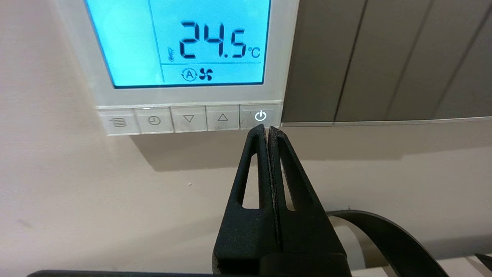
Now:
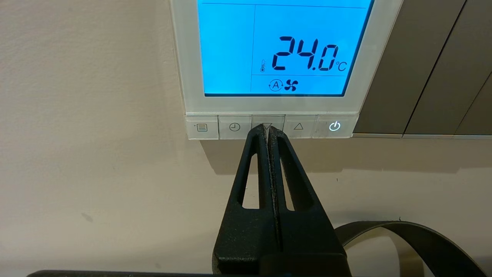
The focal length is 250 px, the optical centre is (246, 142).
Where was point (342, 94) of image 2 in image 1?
[262, 82]
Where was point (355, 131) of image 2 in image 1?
[283, 121]
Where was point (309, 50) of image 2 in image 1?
[217, 36]
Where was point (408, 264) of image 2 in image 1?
[370, 251]
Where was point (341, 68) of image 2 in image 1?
[255, 55]
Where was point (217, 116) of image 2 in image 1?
[133, 109]
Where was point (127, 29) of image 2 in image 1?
[21, 17]
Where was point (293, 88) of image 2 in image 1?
[209, 77]
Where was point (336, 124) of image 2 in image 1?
[261, 113]
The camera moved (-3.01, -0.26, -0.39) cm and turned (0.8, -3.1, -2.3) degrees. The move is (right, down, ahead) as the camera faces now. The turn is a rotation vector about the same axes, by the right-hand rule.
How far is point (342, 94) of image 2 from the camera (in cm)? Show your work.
Match in image 1: (262, 82)
Lens distortion: small
Without the rotation = (262, 82) rotated by (-0.8, 3.1, 2.3) degrees = (278, 86)
Shift in x = 278 − 342 = -64 px
Pixels from centre = 278 − 246 = 32 px
Depth = (focal length × move right − pixels from centre × move ahead) / shift = (250 × (-3.01) − 32 × (-0.39)) / (-64) = (-752.5 − (-12.48)) / (-64) = -740.02 / (-64) = 11.6 cm
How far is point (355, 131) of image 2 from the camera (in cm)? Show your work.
Match in image 1: (283, 121)
Lens distortion: small
Without the rotation = (283, 121) rotated by (-0.8, 3.1, 2.3) degrees = (298, 126)
Shift in x = 298 − 355 = -57 px
Pixels from centre = 298 − 246 = 52 px
Depth = (focal length × move right − pixels from centre × move ahead) / shift = (250 × (-3.01) − 52 × (-0.39)) / (-57) = (-752.5 − (-20.28)) / (-57) = -732.22 / (-57) = 12.8 cm
